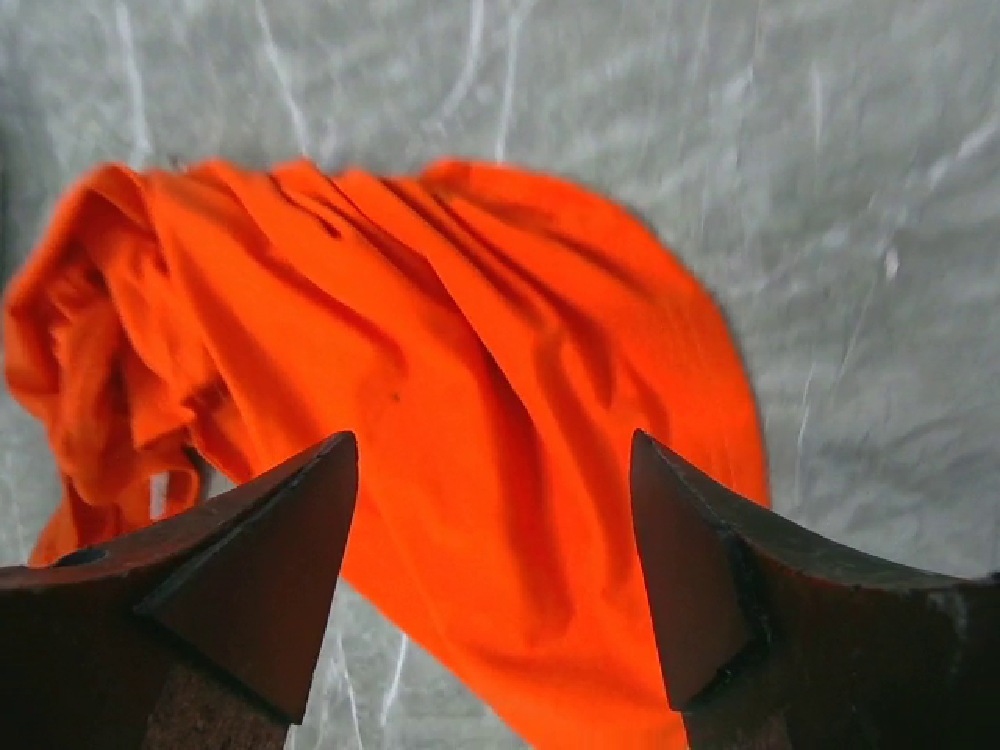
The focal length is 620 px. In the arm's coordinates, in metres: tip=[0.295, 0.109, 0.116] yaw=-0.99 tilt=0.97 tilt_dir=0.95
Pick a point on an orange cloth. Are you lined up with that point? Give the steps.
Orange cloth: pixel (485, 319)
Spot straight below the gripper: (613, 421)
Gap right in the image: about -0.044 m
Gap up in the image: about 0.039 m
Image right, in the arm's axes = (cos(yaw), sin(yaw)) = (cos(-0.99), sin(-0.99)) = (0.549, -0.836)
Image up, in the arm's axes = (-sin(yaw), cos(yaw)) = (0.836, 0.549)
Move = gap right * image right + gap up * image up = -0.044 * (0.549, -0.836) + 0.039 * (0.836, 0.549) = (0.008, 0.058) m
Goal = tip + move = (0.295, 0.109) + (0.008, 0.058) = (0.303, 0.167) m
Distance to move = sqrt(0.008^2 + 0.058^2) = 0.059 m
Lined up (within 0.02 m)? 0.059 >= 0.02, so no
